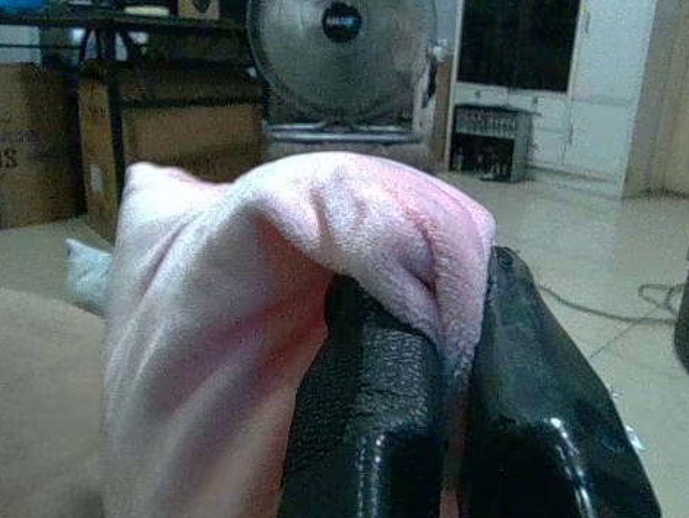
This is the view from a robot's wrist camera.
Prompt: Is the separation between the spot at (x=78, y=272) and the camera under 200 cm?
Response: Yes

Prompt: What's the camera's distance to the spot at (x=363, y=343)? In centimeters, please.
Response: 6.4 cm

Prompt: What's the distance to the spot at (x=262, y=341) from the camera position? In centimeters, please.
Response: 10.0 cm

Prompt: Camera distance of the spot at (x=458, y=389)? In centimeters, please.
Response: 6.6 cm

Prompt: Quick one: depth of the spot at (x=243, y=417)? In centimeters, please.
Response: 10.1 cm

